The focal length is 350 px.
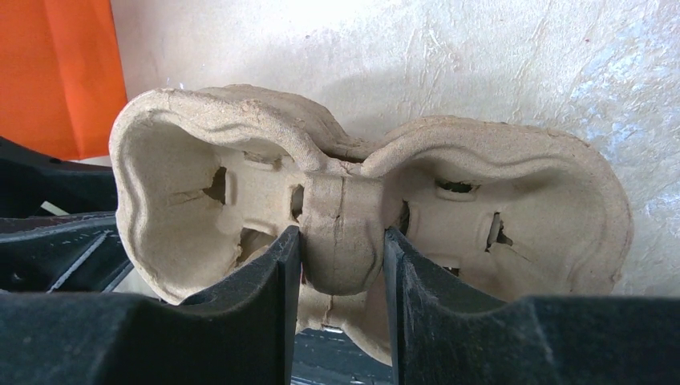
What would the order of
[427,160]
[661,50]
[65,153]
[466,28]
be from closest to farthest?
[427,160] < [661,50] < [466,28] < [65,153]

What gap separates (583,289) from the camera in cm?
13.0

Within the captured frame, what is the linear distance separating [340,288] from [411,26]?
15.9cm

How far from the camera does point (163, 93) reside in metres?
0.135

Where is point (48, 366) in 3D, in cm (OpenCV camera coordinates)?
(-2.6, 1.5, 3.0)

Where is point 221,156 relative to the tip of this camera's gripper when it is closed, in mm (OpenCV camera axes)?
(-63, -37, 31)

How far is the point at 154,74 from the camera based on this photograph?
1.135ft

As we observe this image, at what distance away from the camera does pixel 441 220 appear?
16.5 centimetres

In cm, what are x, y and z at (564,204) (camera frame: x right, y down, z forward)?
(8.6, 0.3, 13.6)

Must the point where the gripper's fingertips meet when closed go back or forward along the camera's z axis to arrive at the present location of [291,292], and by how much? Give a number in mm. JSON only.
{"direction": "back", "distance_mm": 40}

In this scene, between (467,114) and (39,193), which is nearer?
(467,114)

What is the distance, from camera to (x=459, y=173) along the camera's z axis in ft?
0.450

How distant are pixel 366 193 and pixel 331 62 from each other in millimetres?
143

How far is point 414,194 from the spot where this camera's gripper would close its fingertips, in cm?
3.8

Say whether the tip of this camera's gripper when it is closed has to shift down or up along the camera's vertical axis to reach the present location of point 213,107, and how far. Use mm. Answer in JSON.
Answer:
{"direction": "up", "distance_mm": 49}

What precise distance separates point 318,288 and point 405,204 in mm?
56

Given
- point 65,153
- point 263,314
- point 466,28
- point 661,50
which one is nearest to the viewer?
point 263,314

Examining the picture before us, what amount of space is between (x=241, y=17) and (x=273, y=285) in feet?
0.833

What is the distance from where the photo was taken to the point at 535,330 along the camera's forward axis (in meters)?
0.034

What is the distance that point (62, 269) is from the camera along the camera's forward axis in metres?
0.193

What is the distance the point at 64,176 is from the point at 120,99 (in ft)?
0.620

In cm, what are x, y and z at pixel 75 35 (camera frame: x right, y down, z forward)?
(-26.4, -15.9, 33.6)

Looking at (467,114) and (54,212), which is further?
(54,212)

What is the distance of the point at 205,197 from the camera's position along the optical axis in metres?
0.186

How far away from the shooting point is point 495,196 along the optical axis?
15.5 cm

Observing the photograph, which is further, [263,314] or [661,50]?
[661,50]
